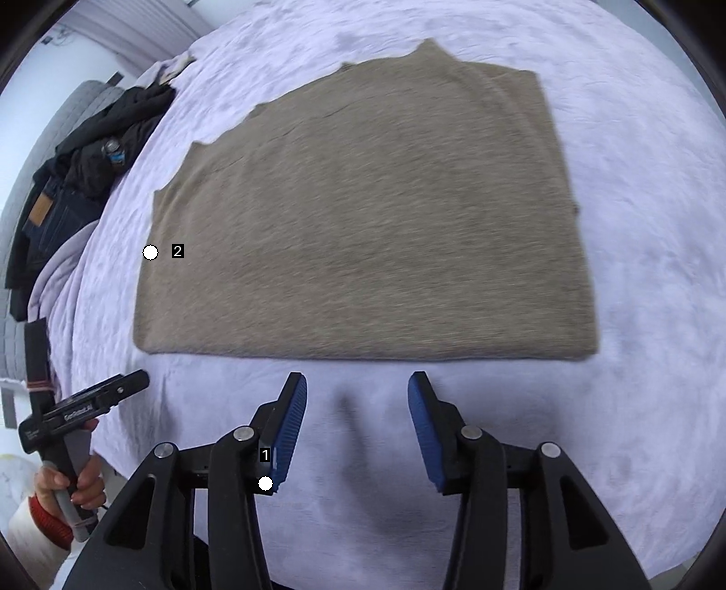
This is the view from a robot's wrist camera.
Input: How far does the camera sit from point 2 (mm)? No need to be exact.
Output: 292
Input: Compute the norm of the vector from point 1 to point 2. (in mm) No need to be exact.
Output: 360
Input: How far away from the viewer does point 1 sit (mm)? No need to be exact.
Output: 62
